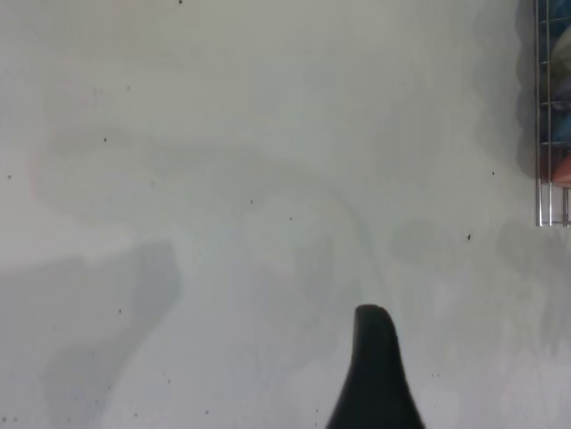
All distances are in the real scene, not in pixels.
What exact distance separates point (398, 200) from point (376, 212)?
0.078 ft

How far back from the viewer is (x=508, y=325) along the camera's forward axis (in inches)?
17.71

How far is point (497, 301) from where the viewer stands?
0.432 m

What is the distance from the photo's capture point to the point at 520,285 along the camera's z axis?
46.9cm

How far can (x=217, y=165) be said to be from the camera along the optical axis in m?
0.214

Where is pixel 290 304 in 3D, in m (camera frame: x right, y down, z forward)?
(-0.001, 0.038, 0.248)

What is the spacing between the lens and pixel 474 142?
395 mm

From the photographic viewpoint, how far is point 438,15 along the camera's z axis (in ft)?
1.145

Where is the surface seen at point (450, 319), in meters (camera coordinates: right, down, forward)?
(0.107, 0.067, 0.371)

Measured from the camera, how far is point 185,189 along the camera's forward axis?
8.00 inches

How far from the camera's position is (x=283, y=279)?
24.4 cm

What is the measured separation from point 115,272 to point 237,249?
0.055m

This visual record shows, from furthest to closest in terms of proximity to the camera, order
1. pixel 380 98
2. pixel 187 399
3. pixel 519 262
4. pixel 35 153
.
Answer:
pixel 519 262 → pixel 380 98 → pixel 187 399 → pixel 35 153

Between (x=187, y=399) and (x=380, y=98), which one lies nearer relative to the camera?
(x=187, y=399)

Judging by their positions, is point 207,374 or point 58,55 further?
point 207,374

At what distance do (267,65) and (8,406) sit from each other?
15.8 cm

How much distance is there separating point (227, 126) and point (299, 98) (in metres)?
0.046

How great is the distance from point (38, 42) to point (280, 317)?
14.4 centimetres

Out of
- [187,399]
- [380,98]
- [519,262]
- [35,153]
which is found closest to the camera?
[35,153]

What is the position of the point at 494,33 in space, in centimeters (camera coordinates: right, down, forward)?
(15.3, -14.2, 41.7)

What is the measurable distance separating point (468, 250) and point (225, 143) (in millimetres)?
237

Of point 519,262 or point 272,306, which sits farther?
point 519,262

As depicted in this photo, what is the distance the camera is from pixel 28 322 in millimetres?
163
